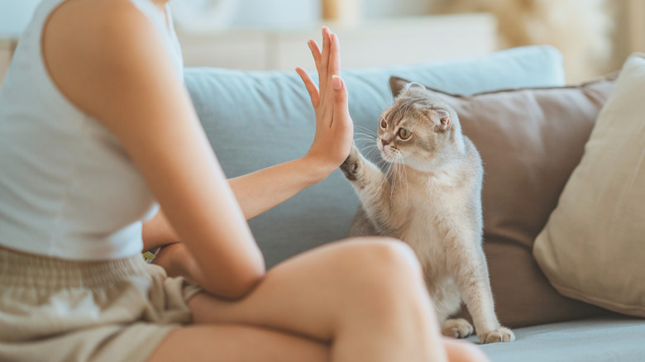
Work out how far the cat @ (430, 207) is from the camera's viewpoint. 1271 millimeters
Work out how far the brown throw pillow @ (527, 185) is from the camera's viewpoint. 1337 millimeters
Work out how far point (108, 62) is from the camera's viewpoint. 910 millimeters
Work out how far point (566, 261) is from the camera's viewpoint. 1283 millimeters
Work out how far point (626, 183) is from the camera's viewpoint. 1246 millimeters
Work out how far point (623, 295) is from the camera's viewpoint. 1241 millimeters
